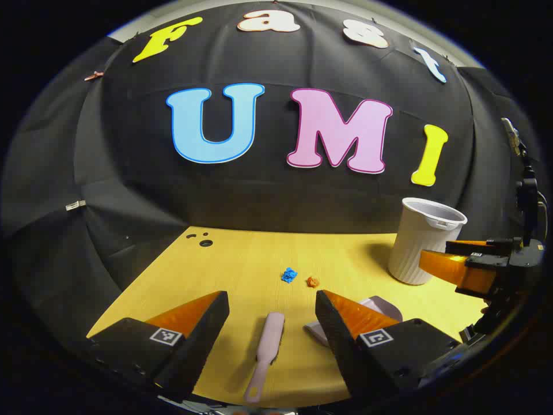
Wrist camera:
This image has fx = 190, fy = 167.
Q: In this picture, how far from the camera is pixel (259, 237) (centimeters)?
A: Approx. 69.4 cm
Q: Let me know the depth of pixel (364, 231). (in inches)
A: Approx. 27.8 in
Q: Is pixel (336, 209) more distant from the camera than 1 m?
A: No
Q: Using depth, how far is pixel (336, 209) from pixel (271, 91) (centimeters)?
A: Approx. 51.7 cm
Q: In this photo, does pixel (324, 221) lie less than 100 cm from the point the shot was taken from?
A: Yes
